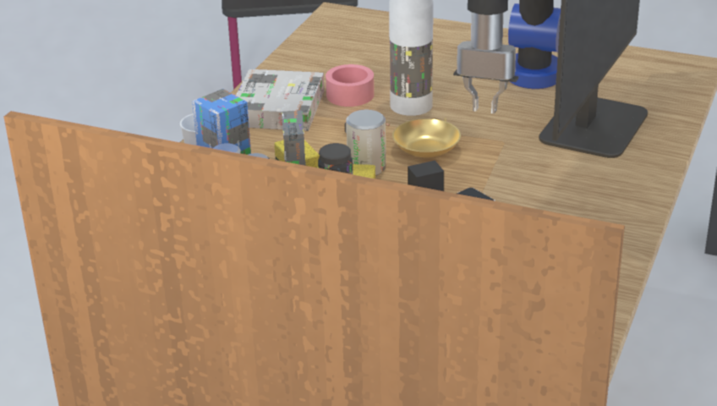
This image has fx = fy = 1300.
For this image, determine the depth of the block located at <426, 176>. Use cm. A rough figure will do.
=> 237 cm
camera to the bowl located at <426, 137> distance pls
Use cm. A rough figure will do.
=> 259 cm
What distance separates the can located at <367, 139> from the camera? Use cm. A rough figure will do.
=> 243 cm
